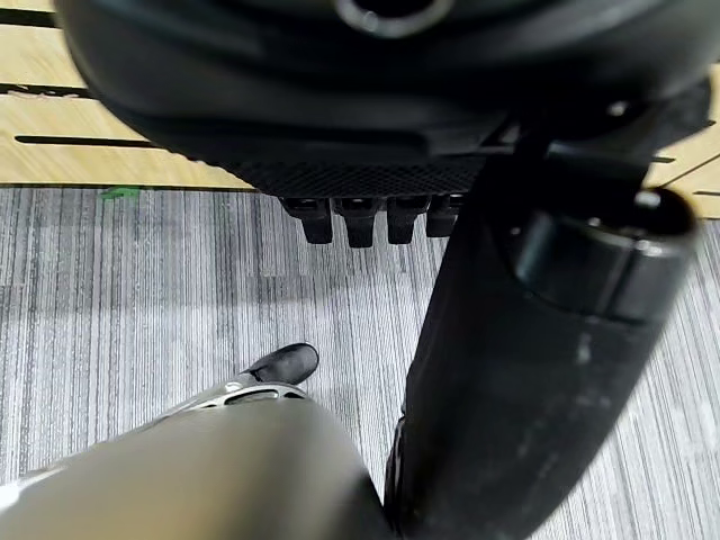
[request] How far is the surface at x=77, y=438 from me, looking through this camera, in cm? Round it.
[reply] 51 centimetres.
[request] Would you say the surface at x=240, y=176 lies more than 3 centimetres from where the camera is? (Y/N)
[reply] Y.
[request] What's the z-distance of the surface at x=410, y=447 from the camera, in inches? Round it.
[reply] 3 inches.
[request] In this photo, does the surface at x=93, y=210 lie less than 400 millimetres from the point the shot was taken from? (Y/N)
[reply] N.
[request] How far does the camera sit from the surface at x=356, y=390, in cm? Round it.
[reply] 62 centimetres.
